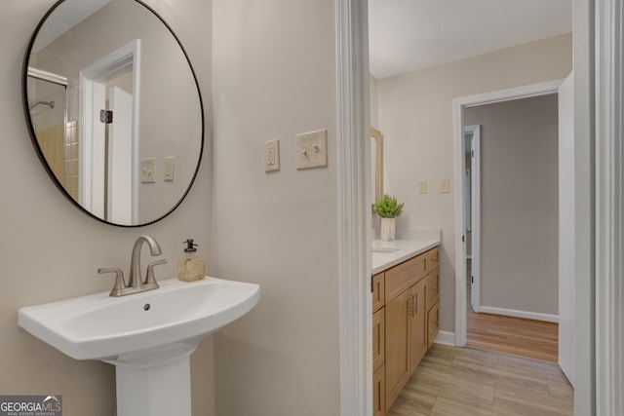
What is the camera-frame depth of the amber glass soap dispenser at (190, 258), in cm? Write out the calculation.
Opposite edges: (191, 238), (191, 282)
Actual size parallel to the image plane ≈ 18.0 cm
Apparent size = 282 − 238 = 44 px
Focal length ≈ 300 px
Distance from the camera = focal length × actual size / apparent size = 300 × 18.0 / 44 = 122.7 cm
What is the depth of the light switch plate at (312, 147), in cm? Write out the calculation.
Opposite edges: (313, 131), (313, 168)
Actual size parallel to the image plane ≈ 13.9 cm
Apparent size = 168 − 131 = 37 px
Distance from the camera = focal length × actual size / apparent size = 300 × 13.9 / 37 = 112.7 cm
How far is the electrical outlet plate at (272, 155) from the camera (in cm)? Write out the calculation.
Opposite edges: (271, 140), (272, 172)
Actual size parallel to the image plane ≈ 12.9 cm
Apparent size = √((272 − 271)² + (172 − 140)²) = 32 px
Distance from the camera = focal length × actual size / apparent size = 300 × 12.9 / 32 = 120.9 cm
